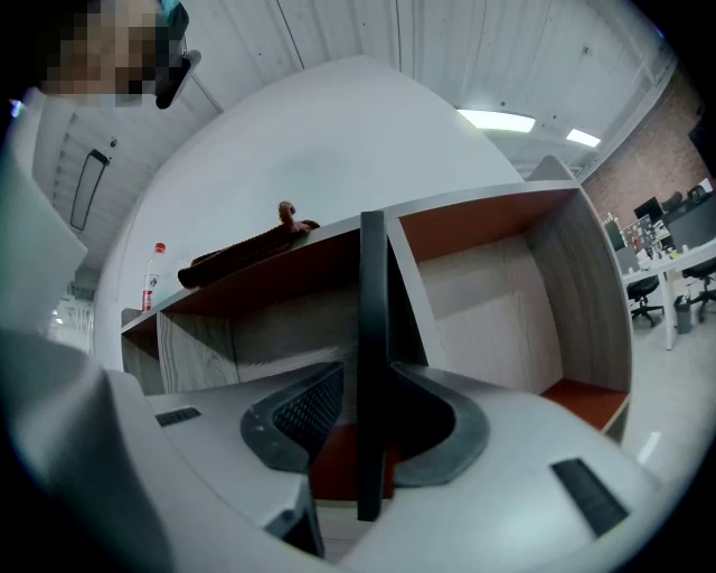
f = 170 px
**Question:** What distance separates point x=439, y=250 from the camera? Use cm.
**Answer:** 20.6 cm.

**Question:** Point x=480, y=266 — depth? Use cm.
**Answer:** 22.2 cm.

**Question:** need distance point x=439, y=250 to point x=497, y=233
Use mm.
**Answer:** 93 mm.

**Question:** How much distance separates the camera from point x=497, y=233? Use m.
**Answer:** 0.193 m.

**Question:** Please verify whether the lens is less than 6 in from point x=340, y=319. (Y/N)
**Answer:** N.

